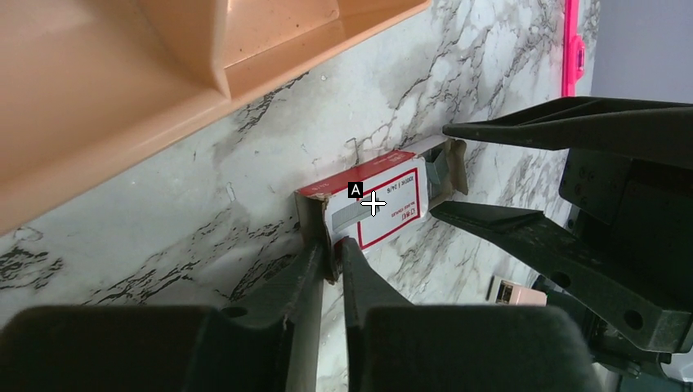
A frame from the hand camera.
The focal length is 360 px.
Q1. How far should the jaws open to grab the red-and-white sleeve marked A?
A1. 3.7cm

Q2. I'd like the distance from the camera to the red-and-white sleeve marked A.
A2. 15.4cm

